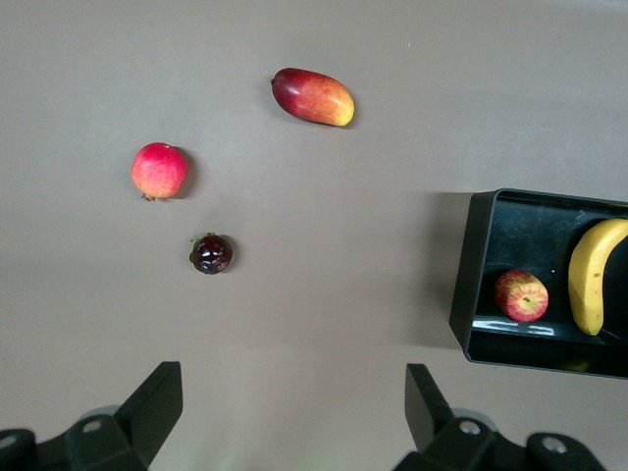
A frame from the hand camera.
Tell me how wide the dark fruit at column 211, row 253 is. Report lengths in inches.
2.4 inches

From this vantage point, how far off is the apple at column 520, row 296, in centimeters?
54.2 centimeters

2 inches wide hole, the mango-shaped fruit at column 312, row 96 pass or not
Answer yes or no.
no

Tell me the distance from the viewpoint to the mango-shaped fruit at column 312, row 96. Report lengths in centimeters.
51.4 centimeters

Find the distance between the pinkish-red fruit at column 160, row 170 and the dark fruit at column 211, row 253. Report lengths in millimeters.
137 millimeters

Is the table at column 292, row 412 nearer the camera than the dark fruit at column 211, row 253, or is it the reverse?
the dark fruit

